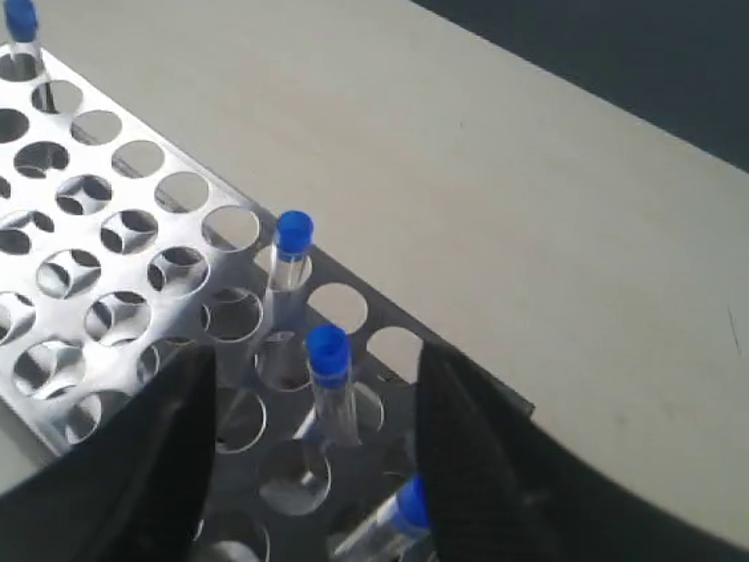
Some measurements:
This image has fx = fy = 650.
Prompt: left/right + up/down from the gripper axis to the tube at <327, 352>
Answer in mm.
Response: Move the gripper 3 millimetres right and 27 millimetres down.

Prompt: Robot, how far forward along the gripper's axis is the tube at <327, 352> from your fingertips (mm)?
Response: I'd say 55 millimetres.

